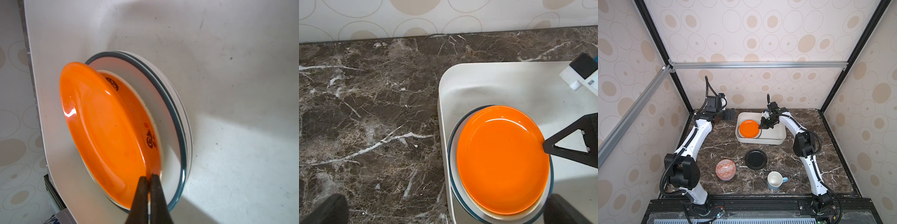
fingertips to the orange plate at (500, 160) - 24.8 cm.
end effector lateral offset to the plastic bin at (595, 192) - 27.8 cm to the right.
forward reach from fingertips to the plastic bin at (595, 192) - 18.7 cm.
